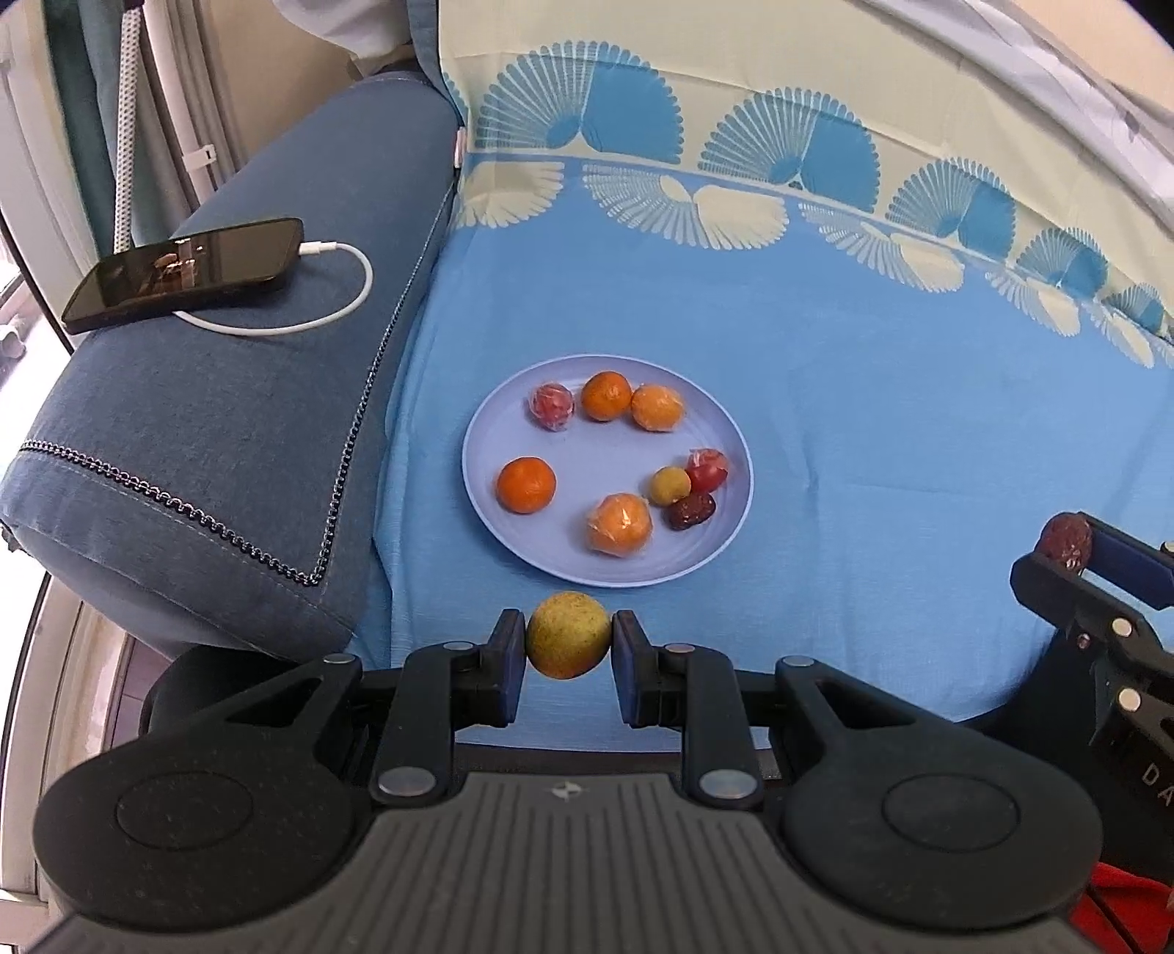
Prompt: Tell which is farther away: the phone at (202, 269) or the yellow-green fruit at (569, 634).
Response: The phone

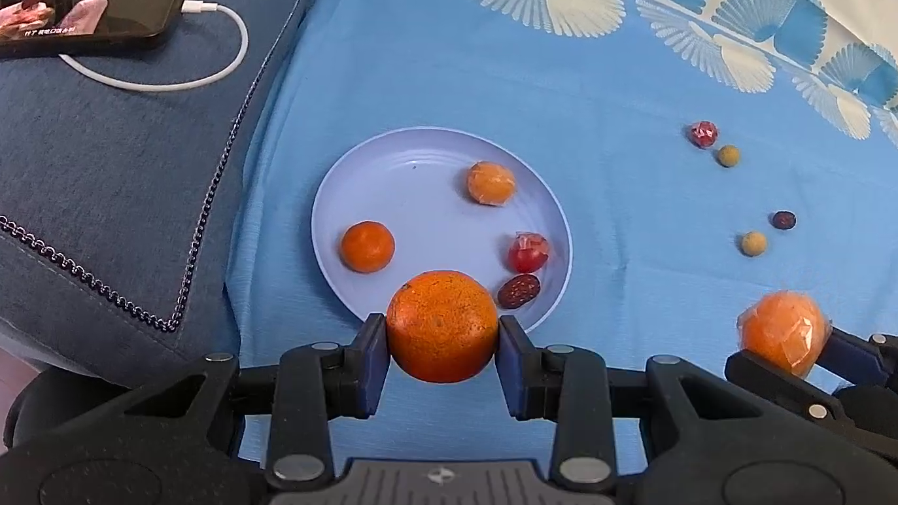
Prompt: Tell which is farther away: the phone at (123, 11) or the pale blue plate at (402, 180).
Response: The pale blue plate

